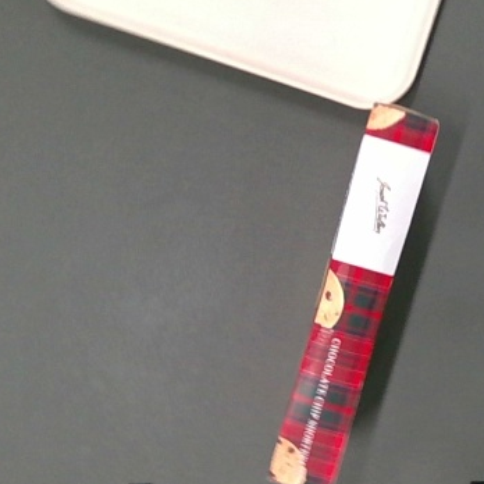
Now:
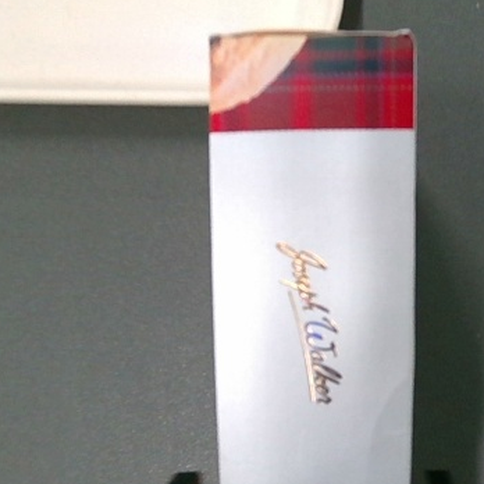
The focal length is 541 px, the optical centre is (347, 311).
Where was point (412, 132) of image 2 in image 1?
[429, 154]
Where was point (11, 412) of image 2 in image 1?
[202, 217]
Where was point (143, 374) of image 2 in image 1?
[272, 216]
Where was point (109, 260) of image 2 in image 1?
[270, 158]
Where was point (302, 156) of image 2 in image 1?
[393, 152]
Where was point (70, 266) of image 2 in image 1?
[251, 155]
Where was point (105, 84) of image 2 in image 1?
[293, 74]
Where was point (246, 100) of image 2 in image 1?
[380, 128]
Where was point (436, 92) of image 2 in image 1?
[442, 127]
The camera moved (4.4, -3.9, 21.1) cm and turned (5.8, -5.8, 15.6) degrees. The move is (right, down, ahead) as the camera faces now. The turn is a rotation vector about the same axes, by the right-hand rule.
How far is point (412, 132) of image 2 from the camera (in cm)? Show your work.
Same point in image 1: (429, 154)
Lens distortion: small
Corrected for the turn = (429, 154) rotated by (-5.8, 5.8, -15.6) degrees = (445, 186)
Parallax in y = 186 - 132 = 54 px
Pixels from centre = 186 - 311 = -125 px
Depth = (focal length · move down - pixels from centre · move ahead) / parallax = (541 · (-3.9) - (-125) · 21.1) / 54 = (-2109.9 - (-2637.5)) / 54 = 527.6 / 54 = 9.8 cm
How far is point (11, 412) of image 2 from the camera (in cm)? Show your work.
Same point in image 1: (202, 217)
Lens distortion: small
Corrected for the turn = (202, 217) rotated by (-5.8, 5.8, -15.6) degrees = (248, 307)
Parallax in x = 248 - 11 = 237 px
Pixels from centre = 248 - 347 = -99 px
Depth = (focal length · move right - pixels from centre · move ahead) / parallax = (541 · 4.4 - (-99) · 21.1) / 237 = (2380.4 - (-2088.9)) / 237 = 4469.3 / 237 = 18.9 cm
